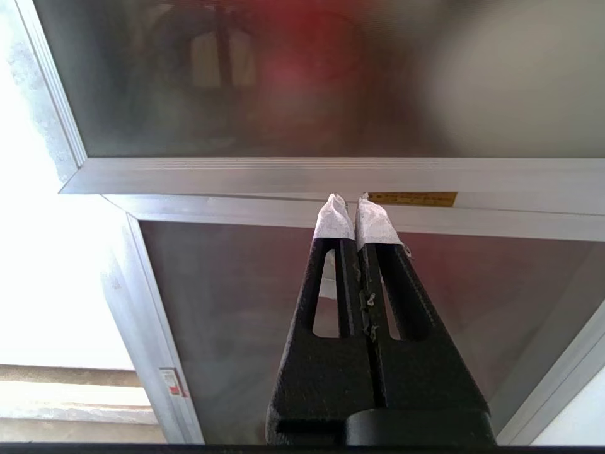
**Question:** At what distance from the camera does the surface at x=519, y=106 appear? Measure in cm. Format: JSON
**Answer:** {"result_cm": 34.2}

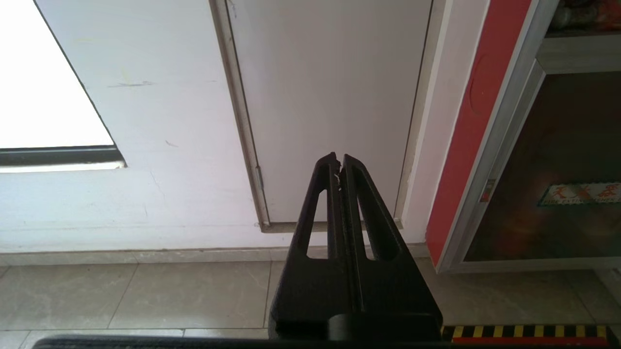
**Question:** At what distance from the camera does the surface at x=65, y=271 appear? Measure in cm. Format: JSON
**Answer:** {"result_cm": 144.1}

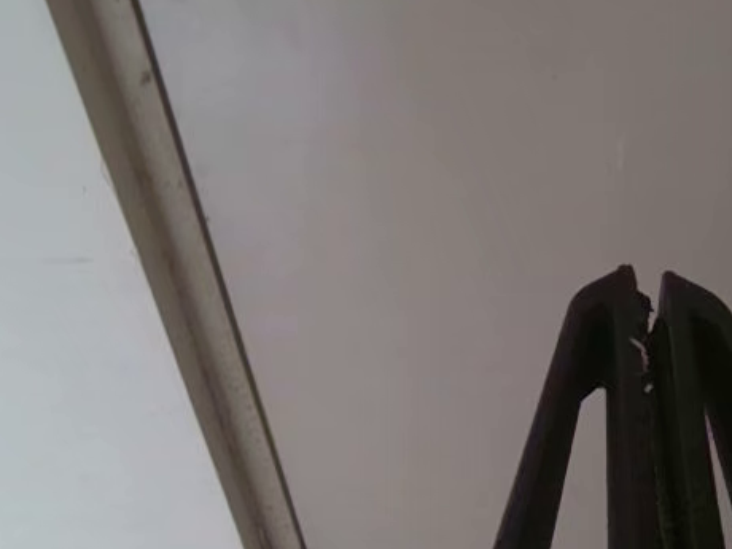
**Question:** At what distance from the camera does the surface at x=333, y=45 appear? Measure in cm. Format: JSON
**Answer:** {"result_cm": 59.6}

